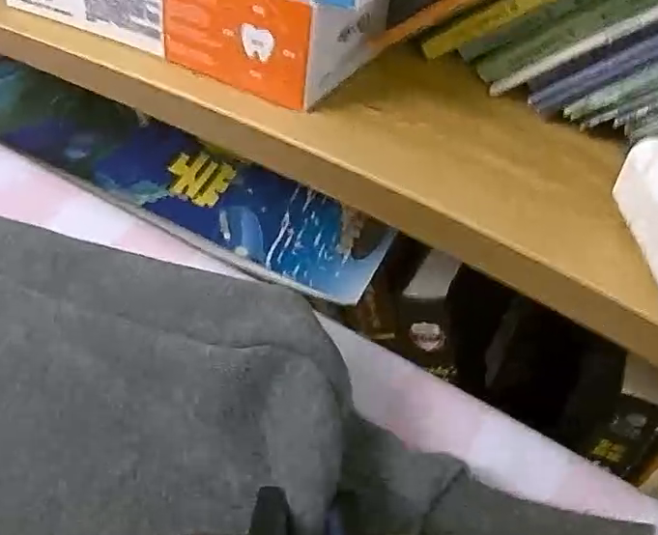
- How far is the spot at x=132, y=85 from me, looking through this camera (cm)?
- about 23.5 cm
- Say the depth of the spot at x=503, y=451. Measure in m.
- about 0.192 m
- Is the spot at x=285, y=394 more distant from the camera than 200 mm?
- no
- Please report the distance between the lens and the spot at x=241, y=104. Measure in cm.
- about 22.4 cm
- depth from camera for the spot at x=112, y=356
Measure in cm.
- about 17.3 cm
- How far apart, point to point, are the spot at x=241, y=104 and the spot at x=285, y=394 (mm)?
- about 102 mm
